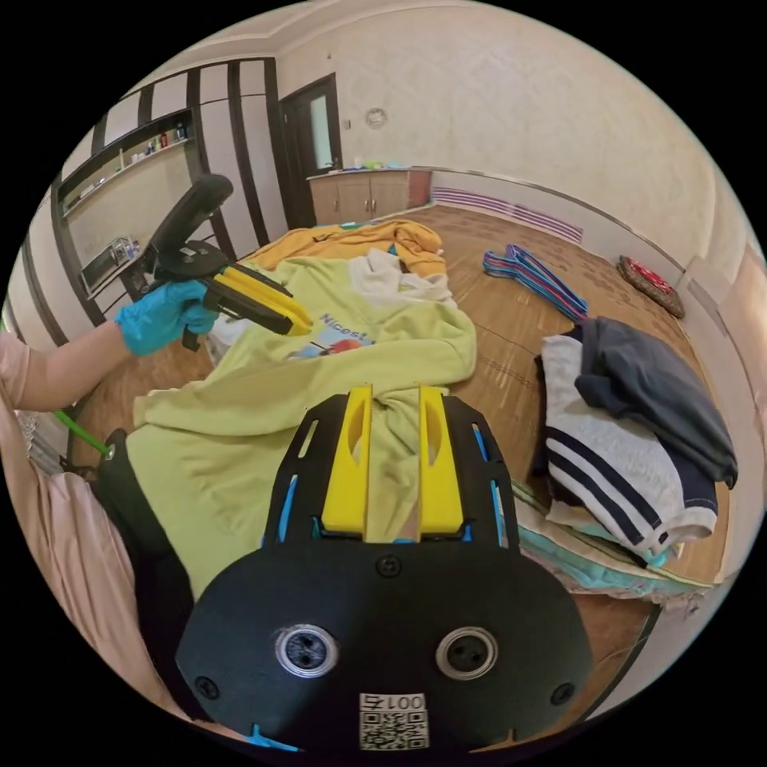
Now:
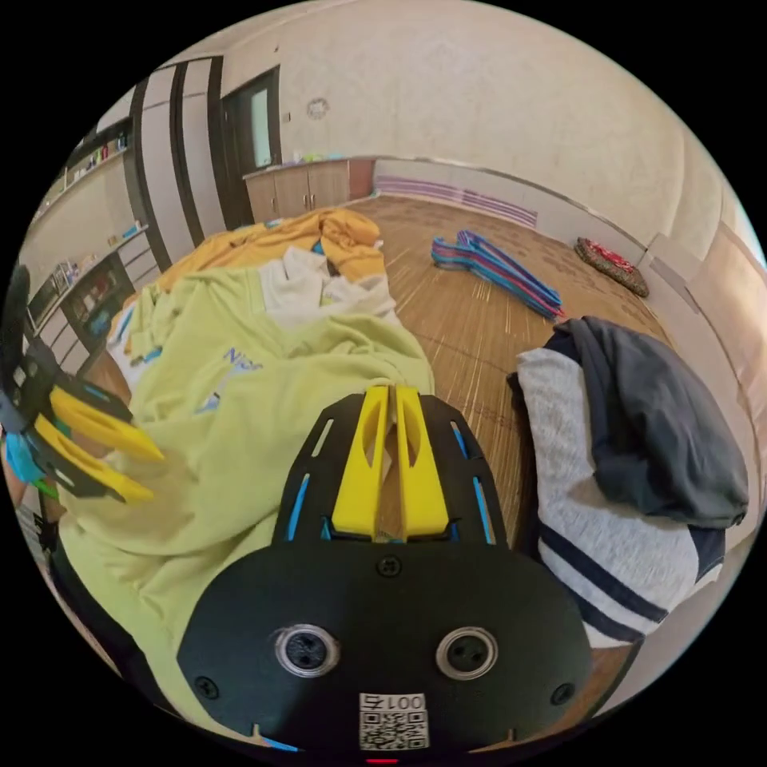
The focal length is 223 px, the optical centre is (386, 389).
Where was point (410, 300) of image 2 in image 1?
[464, 297]
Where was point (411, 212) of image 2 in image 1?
[466, 224]
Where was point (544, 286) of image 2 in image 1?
[575, 295]
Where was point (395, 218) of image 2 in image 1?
[451, 229]
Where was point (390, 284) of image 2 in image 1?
[449, 283]
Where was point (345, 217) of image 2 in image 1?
[415, 228]
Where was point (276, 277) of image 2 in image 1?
[363, 269]
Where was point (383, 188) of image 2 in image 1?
[439, 199]
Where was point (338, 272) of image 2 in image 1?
[409, 271]
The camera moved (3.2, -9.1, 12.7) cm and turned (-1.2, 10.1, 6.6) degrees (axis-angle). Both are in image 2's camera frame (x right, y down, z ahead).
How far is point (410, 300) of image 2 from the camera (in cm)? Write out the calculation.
In image 1: (464, 297)
Lens distortion: too large to triangulate
Depth by eye: about 47.0 cm
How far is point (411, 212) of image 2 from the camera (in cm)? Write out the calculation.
In image 1: (466, 224)
Lens distortion: too large to triangulate
Depth by eye: about 114.8 cm
